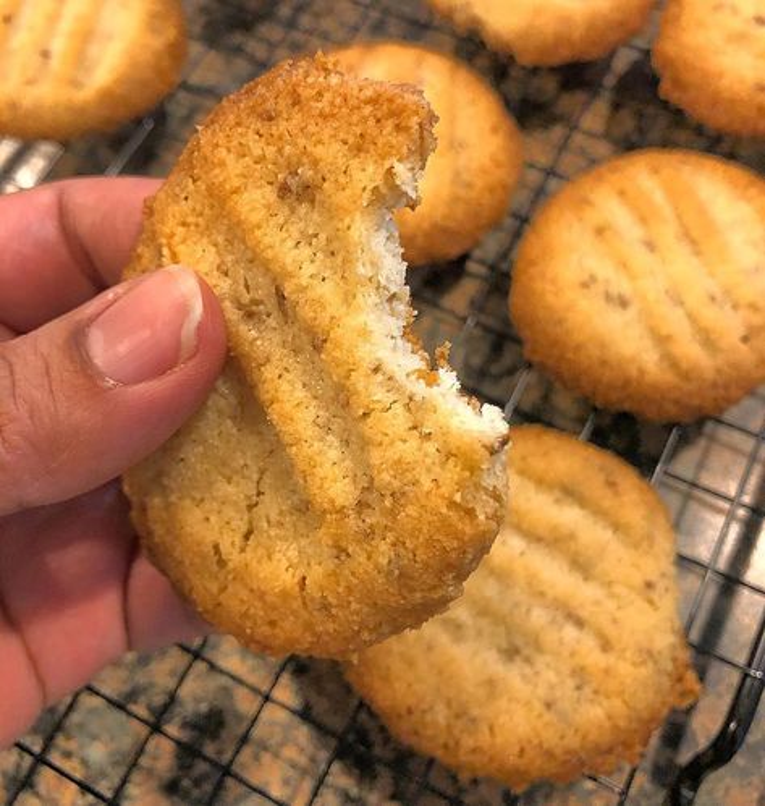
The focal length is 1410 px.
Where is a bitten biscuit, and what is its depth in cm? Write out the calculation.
Pixel: (314, 379)
Edges: (290, 63), (333, 656)
Apparent size = √((333 − 290)² + (656 − 63)²) = 595 px
Real size ≈ 7.1 cm
Distance from the camera = focal length × real size ÷ apparent size = 1410 × 7.1 ÷ 595 = 16.8 cm
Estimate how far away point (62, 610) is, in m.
0.23
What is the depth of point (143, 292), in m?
0.17
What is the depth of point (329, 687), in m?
0.25
